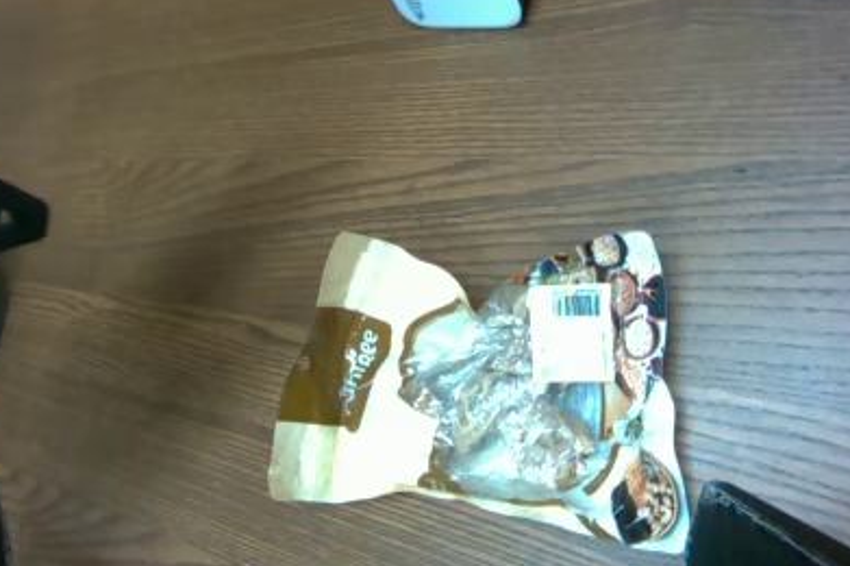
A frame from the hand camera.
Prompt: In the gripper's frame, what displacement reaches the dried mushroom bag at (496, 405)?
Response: right 3.1 in, down 6.0 in and forward 9.2 in

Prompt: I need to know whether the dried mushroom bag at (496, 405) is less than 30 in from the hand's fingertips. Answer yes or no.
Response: yes

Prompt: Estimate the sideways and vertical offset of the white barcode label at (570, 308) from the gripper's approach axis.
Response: right 4.5 in and down 4.0 in

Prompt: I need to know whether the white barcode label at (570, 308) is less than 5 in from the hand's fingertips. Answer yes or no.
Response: no

